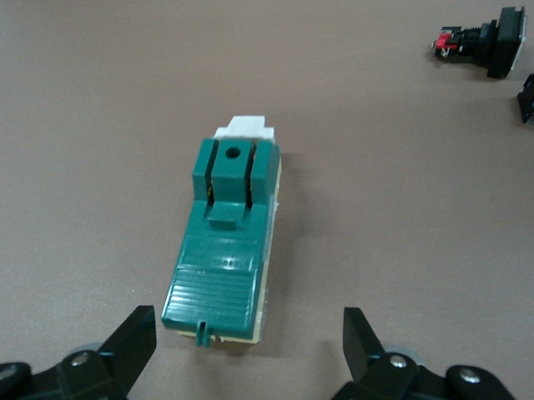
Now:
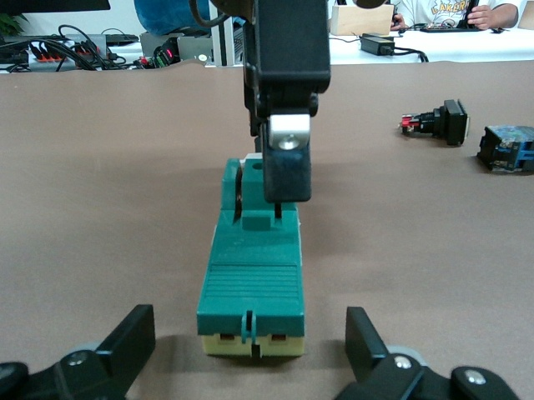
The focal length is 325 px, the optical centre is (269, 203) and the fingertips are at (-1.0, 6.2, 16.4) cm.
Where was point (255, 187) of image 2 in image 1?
[225, 183]
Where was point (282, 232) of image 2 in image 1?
[246, 232]
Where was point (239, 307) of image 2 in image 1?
[195, 317]
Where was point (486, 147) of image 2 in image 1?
[529, 89]
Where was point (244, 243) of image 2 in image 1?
[209, 245]
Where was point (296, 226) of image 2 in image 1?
[263, 222]
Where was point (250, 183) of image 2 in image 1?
[219, 179]
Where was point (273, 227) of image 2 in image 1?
[239, 225]
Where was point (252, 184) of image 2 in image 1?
[221, 180]
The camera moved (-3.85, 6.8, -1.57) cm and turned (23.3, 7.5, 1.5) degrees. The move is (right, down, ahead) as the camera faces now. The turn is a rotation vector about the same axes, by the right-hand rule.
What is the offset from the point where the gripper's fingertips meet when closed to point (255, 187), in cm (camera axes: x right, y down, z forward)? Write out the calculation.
Match in image 1: (225, 183)
Lens distortion: small
With the camera's turn undone = (225, 183) rotated by (-23.3, -7.5, -1.5) degrees = (177, 323)
Disparity in y = 323 − 187 = 136 px
Pixels from centre = 323 − 203 = 120 px
Depth = (focal length × move down − pixels from centre × move ahead) ÷ disparity = (325 × 6.8 − 120 × (-1.57)) ÷ 136 = (2210 − (-188.4)) ÷ 136 = 2398.4 ÷ 136 = 17.6 cm
Right of the camera = (x − centre x) × depth ÷ focal length = (255 − 269) × 17.6 ÷ 325 = -0.8 cm
Down from the camera = (y − centre y) × depth ÷ focal length = (187 − 203) × 17.6 ÷ 325 = -0.9 cm
From the fingertips = (right, down, depth) − fingertips = (-0.8, -0.9, 17.6) − (-1.0, 6.2, 16.4) = (0.2, -7.1, 1.2) cm
Between the fingers? no
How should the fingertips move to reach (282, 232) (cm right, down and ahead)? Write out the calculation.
Match in image 1: (246, 232)
Lens distortion: small
With the camera's turn undone = (246, 232) rotated by (-23.3, -7.5, -1.5) degrees = (199, 382)
Disparity in y = 382 − 232 = 150 px
Pixels from centre = 382 − 203 = 179 px
Depth = (focal length × move down − pixels from centre × move ahead) ÷ disparity = (325 × 6.8 − 179 × (-1.57)) ÷ 150 = (2210 − (-281.03)) ÷ 150 = 2491.03 ÷ 150 = 16.6 cm
Right of the camera = (x − centre x) × depth ÷ focal length = (282 − 269) × 16.6 ÷ 325 = 0.7 cm
Down from the camera = (y − centre y) × depth ÷ focal length = (232 − 203) × 16.6 ÷ 325 = 1.5 cm
From the fingertips = (right, down, depth) − fingertips = (0.7, 1.5, 16.6) − (-1.0, 6.2, 16.4) = (1.7, -4.7, 0.2) cm
Between the fingers? no
